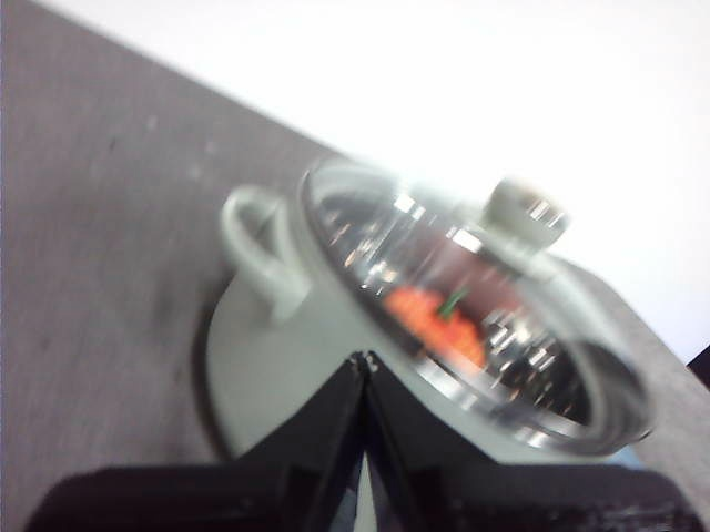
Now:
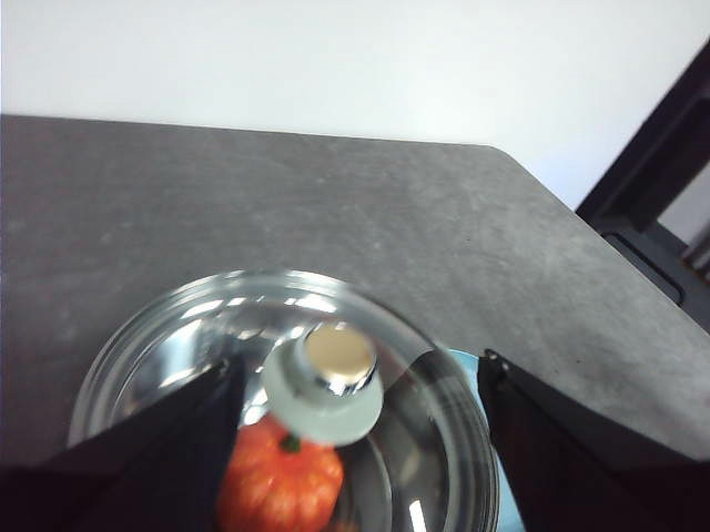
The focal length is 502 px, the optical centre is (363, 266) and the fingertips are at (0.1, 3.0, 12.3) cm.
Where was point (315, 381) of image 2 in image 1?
[519, 203]
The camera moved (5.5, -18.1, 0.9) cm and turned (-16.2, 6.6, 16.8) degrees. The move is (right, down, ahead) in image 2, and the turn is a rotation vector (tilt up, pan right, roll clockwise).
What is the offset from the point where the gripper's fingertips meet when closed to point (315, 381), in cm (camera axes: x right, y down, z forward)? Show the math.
In image 1: (519, 203)
Lens distortion: small
Without the rotation = (519, 203) rotated by (16.2, -6.6, -16.8) degrees = (421, 17)
Shift in y = 17 − 381 = -364 px
Pixels from centre = 17 − 266 = -249 px
Depth = (focal length × move down − pixels from centre × move ahead) / shift = (502 × (-18.1) − (-249) × 0.9) / (-364) = (-9086.2 − (-224.1)) / (-364) = -8862.1 / (-364) = 24.3 cm
Right of the camera = (x − centre x) × depth / focal length = (315 − 363) × 24.3 / 502 = -2.3 cm
Down from the camera = (y − centre y) × depth / focal length = (381 − 266) × 24.3 / 502 = 5.6 cm
From the fingertips = (right, down, depth) − fingertips = (-2.3, 5.6, 24.3) − (0.1, 3.0, 12.3) = (-2.4, 2.6, 12.0) cm
Between the fingers? no
